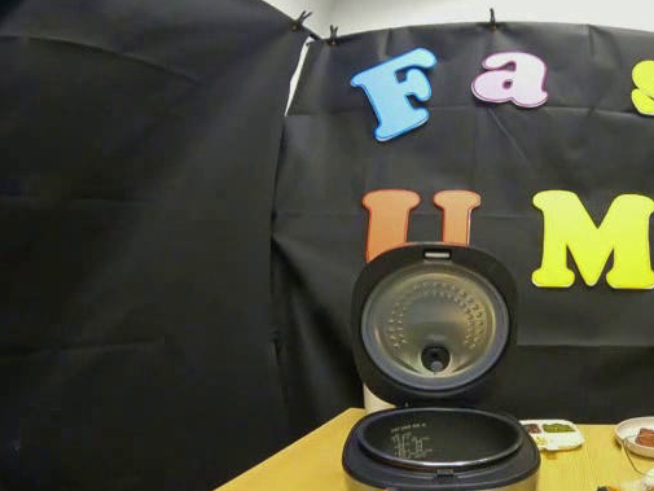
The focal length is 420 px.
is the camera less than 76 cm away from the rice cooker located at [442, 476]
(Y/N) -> Y
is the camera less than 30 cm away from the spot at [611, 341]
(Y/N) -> N
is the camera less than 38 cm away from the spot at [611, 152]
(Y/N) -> N
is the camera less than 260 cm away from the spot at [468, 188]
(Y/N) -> Y
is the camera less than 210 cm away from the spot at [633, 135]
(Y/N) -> Y
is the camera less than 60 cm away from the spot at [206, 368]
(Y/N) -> N
